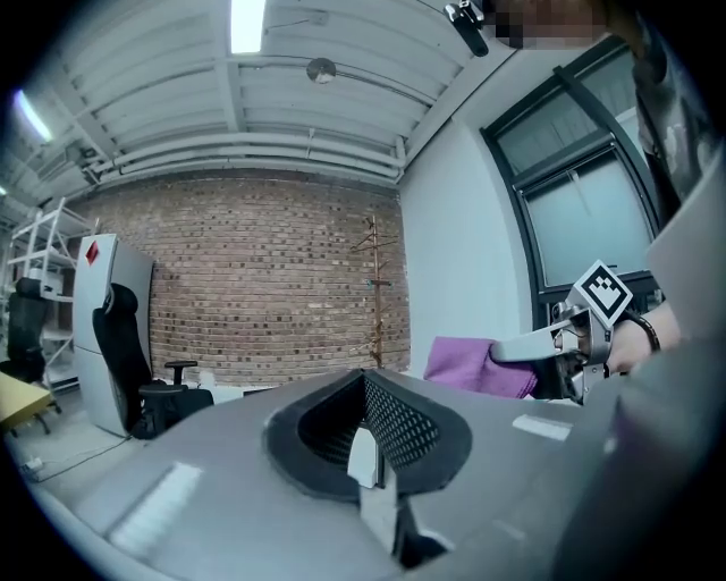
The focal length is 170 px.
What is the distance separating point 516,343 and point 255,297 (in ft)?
5.285

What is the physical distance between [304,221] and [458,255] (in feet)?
4.720

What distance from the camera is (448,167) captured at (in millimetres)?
1315

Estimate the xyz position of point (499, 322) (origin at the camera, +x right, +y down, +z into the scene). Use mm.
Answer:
(951, 233, 990)

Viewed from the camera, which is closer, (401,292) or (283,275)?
(283,275)

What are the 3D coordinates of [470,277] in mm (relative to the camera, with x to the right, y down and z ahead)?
(848, -93, 1215)

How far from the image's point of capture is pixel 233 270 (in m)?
1.289

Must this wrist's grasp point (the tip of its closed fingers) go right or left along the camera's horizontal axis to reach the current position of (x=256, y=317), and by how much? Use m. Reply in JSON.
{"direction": "left", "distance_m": 0.906}

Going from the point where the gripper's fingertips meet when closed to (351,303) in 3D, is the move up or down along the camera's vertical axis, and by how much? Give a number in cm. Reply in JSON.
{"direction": "down", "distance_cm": 8.3}

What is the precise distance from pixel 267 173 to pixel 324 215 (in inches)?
31.68

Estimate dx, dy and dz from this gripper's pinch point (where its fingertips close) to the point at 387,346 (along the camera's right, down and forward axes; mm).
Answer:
(250, 535, 1582)

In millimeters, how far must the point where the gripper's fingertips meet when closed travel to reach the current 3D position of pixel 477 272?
1374

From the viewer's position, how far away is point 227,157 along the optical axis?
1179mm

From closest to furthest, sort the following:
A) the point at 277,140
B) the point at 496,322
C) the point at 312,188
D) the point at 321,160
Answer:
the point at 496,322
the point at 277,140
the point at 321,160
the point at 312,188

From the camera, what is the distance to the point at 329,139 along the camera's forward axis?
148.4 centimetres

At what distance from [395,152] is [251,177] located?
5.315ft

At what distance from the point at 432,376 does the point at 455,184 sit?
1.679 m

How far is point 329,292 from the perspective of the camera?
1565 millimetres

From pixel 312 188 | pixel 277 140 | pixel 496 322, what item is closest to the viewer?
pixel 496 322

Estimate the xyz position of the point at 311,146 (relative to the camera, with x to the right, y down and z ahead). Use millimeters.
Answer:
(-475, -1337, 1301)

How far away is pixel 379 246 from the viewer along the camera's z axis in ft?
5.918

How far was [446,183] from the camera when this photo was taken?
1.366 m

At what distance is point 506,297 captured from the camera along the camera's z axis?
95.7 centimetres

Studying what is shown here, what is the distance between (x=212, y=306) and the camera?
119.6 centimetres

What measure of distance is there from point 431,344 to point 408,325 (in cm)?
34.1

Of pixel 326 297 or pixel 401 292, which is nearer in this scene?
pixel 326 297

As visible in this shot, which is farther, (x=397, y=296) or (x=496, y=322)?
(x=397, y=296)
